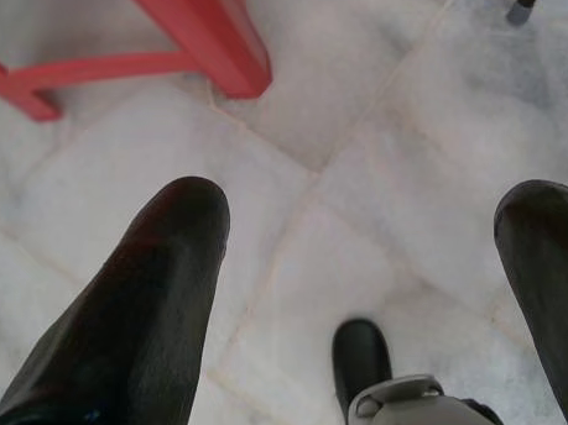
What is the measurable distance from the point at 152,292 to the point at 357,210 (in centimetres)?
58.8

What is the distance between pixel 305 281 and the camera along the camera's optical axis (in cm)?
64.9

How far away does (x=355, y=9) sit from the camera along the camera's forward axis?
2.164ft

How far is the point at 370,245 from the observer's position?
64.0cm

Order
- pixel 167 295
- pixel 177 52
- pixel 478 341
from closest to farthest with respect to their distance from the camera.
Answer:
pixel 167 295 < pixel 177 52 < pixel 478 341

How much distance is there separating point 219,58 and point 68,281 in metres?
0.37

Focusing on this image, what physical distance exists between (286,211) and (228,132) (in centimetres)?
13.1

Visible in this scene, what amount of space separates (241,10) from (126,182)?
0.28m

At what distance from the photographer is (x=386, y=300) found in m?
0.63

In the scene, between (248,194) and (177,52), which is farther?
(248,194)

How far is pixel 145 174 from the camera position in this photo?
26.96 inches

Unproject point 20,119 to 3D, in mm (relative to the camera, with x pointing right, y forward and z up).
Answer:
(-359, 714, 129)

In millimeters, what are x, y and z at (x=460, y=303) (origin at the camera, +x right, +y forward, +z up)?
(224, 621, -115)

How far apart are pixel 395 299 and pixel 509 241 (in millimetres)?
555

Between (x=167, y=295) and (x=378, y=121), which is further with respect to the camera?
(x=378, y=121)

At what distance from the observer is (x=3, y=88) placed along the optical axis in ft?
1.91

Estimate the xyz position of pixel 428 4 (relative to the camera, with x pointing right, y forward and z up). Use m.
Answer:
(0.195, 0.647, 0.281)

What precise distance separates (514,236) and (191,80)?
2.093 feet

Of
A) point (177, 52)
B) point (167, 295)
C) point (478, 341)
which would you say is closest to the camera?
point (167, 295)

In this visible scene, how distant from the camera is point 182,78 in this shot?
68.3 centimetres

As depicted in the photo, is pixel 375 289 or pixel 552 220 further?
pixel 375 289

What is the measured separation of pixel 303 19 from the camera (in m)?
0.67

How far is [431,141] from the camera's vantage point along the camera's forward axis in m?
0.64
